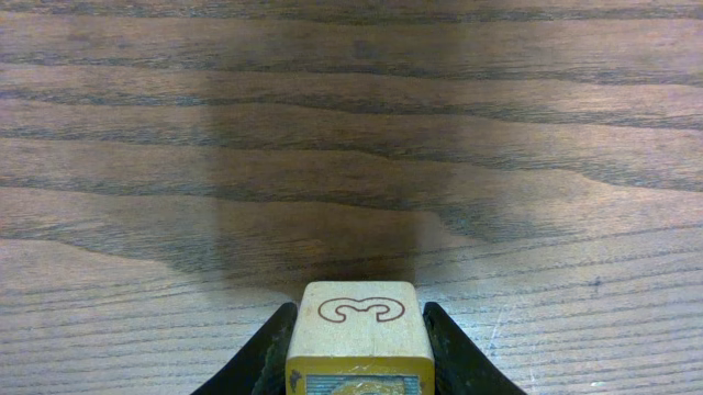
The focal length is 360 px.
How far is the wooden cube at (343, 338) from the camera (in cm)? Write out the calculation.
Actual size ≈ 2.9 cm
Edges: (292, 338), (427, 338)
Size in the image = 427 − 292 = 135 px
Distance from the camera = focal length × actual size / size in the image = 360 × 2.9 / 135 = 7.7 cm
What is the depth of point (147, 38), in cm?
9.2
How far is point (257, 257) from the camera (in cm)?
10.4
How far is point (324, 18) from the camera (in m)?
0.093
